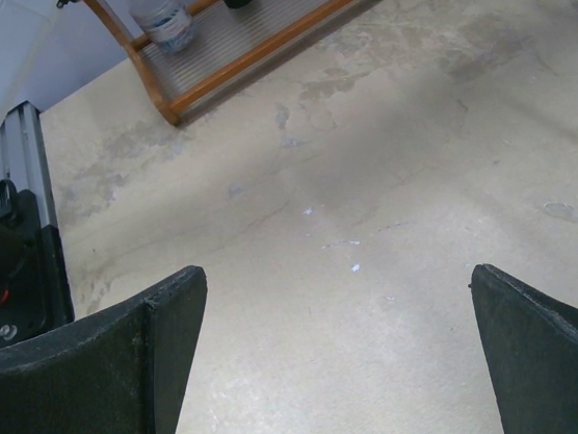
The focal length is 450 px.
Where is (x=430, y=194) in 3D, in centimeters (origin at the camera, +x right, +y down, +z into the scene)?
(11.2, -1.8, 34.6)

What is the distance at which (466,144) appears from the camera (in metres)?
0.358

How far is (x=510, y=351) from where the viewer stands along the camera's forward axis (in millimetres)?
109

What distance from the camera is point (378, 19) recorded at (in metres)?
0.489

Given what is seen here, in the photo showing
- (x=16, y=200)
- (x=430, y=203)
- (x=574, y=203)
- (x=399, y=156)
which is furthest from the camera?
(x=16, y=200)

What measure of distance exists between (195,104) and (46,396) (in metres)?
0.485

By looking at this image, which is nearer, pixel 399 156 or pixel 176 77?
pixel 399 156

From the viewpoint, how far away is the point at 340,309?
1.065 ft

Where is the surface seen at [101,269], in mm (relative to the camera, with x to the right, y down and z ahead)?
(-175, 49, 446)

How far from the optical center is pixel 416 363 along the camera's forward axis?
28.2cm

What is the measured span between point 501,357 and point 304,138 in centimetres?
34.1

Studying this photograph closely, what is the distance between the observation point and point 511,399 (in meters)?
0.108

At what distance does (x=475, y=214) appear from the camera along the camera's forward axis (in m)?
0.321

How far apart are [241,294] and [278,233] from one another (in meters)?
0.058

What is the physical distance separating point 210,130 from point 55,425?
17.30 inches

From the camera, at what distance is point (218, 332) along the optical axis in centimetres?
35.5

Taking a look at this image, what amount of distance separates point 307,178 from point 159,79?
0.827 ft

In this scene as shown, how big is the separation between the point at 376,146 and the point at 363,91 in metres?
0.075

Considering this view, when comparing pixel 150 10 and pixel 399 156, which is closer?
pixel 399 156

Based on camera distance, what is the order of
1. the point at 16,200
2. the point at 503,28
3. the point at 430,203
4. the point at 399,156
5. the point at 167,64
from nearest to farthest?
1. the point at 430,203
2. the point at 399,156
3. the point at 503,28
4. the point at 16,200
5. the point at 167,64

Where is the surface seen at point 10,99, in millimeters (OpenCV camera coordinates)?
(-191, -81, 337)

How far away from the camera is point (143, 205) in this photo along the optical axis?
18.56 inches
